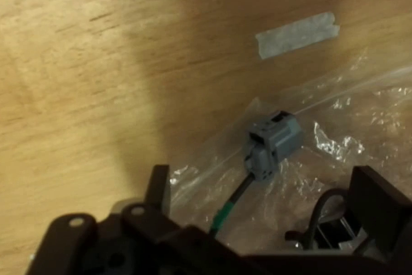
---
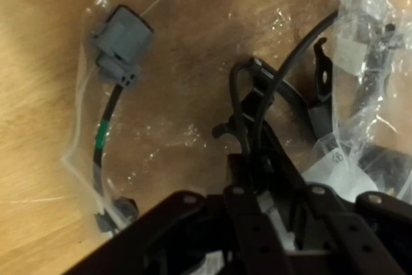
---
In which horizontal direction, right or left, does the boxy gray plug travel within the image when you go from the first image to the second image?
left

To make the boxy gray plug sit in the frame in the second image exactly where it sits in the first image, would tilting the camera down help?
no

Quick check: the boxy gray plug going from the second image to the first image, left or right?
right

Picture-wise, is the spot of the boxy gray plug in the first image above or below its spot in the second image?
below

